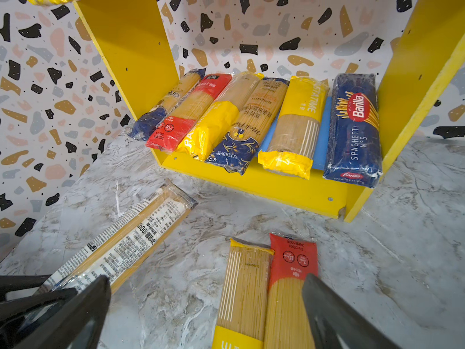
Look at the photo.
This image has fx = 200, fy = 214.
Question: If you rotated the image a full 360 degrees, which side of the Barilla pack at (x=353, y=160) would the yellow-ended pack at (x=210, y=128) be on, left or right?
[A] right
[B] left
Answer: [B] left

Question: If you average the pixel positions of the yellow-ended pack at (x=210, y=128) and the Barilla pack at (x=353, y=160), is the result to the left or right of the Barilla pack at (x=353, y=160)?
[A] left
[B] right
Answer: [A] left

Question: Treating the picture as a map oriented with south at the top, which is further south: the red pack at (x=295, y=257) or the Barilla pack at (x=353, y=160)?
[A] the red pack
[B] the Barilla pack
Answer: [B] the Barilla pack

